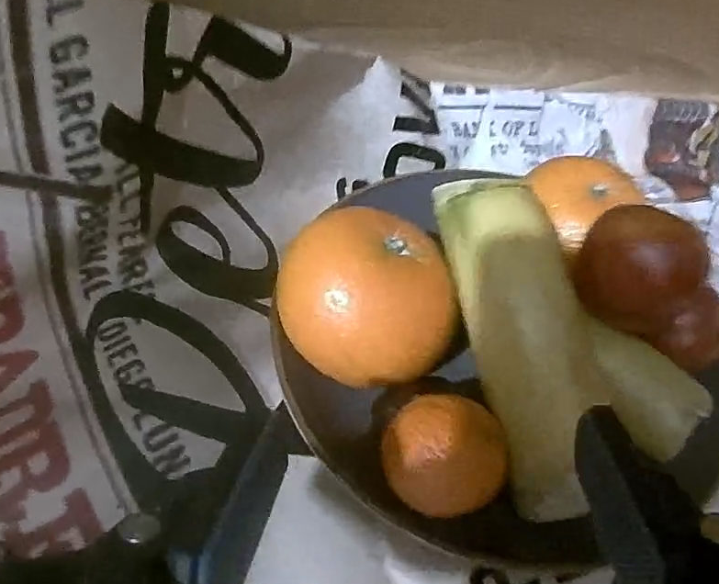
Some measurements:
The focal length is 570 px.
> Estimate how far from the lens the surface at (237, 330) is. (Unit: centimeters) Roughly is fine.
22 centimeters
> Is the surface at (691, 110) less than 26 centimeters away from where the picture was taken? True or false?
False
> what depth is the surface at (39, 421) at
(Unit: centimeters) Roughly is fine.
18 centimeters
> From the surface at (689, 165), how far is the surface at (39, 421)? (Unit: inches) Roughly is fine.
17 inches
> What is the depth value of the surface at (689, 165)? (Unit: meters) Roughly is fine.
0.36 meters
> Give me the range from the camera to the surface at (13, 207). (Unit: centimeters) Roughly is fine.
17 centimeters
